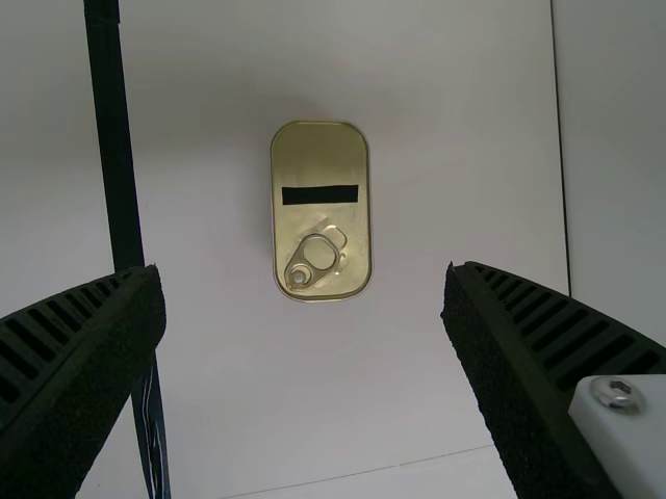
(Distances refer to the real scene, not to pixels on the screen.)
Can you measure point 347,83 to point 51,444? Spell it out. two hundred sixty-two millimetres
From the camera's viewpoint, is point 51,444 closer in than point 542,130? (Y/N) Y
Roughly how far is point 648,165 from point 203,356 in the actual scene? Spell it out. three hundred two millimetres
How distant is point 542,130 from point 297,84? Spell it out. one hundred eighty-five millimetres
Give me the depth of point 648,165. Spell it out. two hundred forty-six millimetres
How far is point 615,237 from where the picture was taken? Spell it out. two hundred seventy-three millimetres
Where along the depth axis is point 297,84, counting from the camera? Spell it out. two hundred seventy-two millimetres
